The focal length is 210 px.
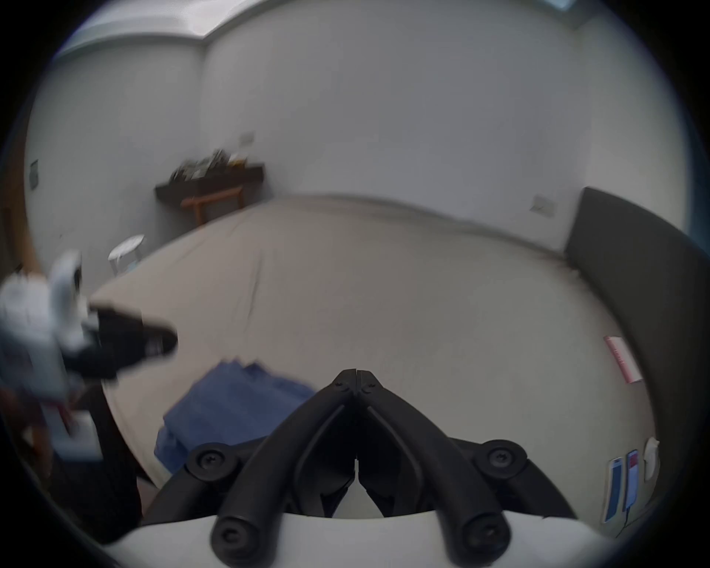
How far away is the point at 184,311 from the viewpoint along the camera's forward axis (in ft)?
1.29

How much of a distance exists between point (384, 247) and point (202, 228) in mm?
899

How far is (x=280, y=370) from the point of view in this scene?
12.26 inches

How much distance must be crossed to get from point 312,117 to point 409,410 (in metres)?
1.59

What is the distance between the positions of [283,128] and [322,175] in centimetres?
49.6

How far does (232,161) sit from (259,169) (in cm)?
23.6

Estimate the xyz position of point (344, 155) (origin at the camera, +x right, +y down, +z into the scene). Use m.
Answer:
(-0.065, -0.835, 1.195)

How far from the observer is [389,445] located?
0.205 ft

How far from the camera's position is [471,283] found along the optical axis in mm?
561

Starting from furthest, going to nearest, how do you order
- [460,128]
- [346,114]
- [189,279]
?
[346,114], [460,128], [189,279]

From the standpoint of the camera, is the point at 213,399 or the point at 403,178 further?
the point at 403,178

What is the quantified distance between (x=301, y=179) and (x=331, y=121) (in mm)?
476

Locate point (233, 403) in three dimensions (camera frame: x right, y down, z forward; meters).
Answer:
(-0.173, 0.170, 0.237)

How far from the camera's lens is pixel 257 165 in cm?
138.7

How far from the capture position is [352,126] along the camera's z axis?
1.07 meters

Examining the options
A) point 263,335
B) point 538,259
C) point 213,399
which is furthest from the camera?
point 538,259

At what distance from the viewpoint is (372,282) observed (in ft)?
1.77

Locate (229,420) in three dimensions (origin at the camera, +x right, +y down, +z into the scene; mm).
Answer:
(-170, 183, 213)

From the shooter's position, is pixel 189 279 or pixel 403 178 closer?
pixel 189 279

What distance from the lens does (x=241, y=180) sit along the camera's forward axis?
1285mm

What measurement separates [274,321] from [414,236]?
0.66 m

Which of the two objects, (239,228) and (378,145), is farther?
(378,145)

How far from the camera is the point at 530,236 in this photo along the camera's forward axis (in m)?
1.01
